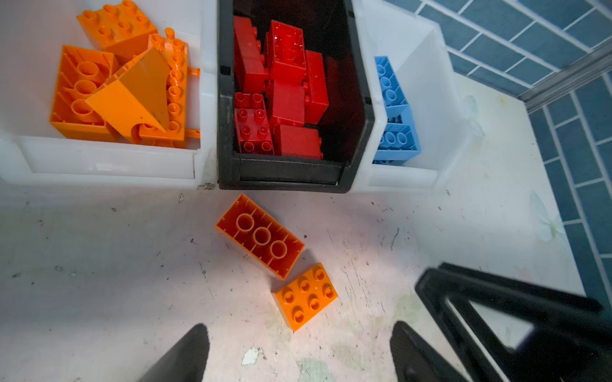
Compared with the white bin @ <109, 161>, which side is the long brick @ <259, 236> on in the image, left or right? right
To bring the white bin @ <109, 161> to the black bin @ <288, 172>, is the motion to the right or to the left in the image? right
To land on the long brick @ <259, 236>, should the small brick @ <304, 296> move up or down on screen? up
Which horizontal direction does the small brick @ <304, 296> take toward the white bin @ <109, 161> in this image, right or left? left
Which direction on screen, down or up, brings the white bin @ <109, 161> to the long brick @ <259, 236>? down
